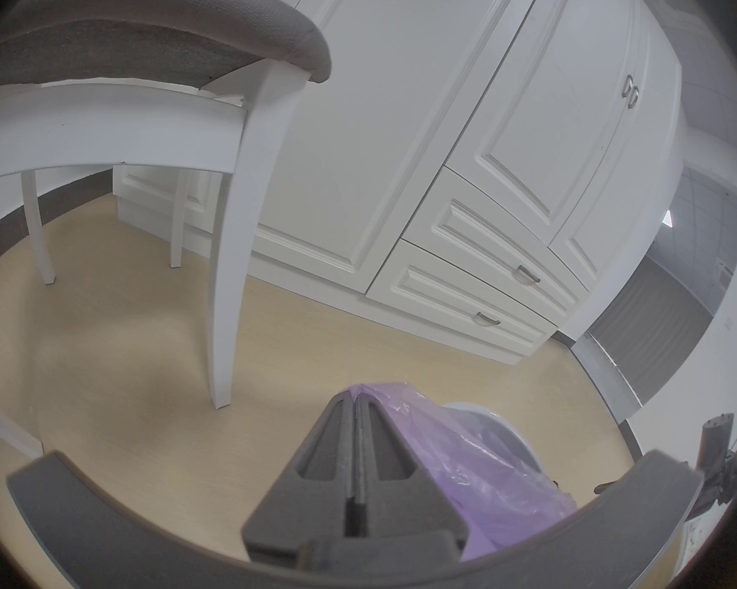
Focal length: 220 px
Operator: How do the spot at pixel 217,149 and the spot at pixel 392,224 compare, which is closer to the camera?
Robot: The spot at pixel 217,149.
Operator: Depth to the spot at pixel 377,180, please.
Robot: 407 mm.
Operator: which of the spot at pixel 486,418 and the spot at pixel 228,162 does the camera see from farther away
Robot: The spot at pixel 486,418.
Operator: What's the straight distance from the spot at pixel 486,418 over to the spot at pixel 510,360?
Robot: 825 mm.
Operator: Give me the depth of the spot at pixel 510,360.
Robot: 832 mm.
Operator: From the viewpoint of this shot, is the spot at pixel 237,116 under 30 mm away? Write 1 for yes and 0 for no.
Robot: 0
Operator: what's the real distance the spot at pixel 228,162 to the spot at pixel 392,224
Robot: 401 mm.
